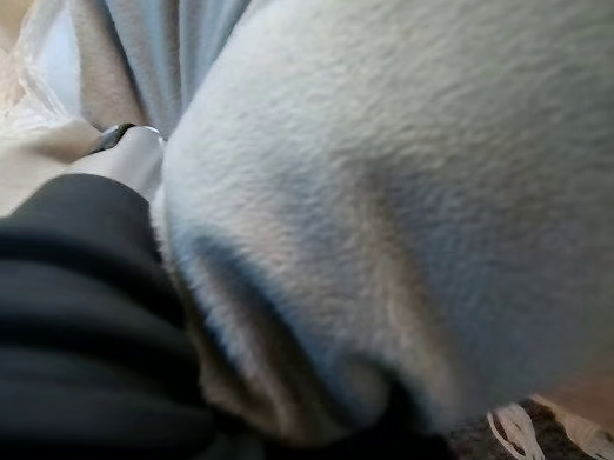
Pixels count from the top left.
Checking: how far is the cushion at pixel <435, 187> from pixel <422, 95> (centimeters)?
Looks like 1.3 cm.

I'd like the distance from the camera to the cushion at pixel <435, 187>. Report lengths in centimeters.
I'd estimate 5.8 cm.

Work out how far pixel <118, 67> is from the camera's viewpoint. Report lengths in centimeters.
It's roughly 9.6 cm from the lens.

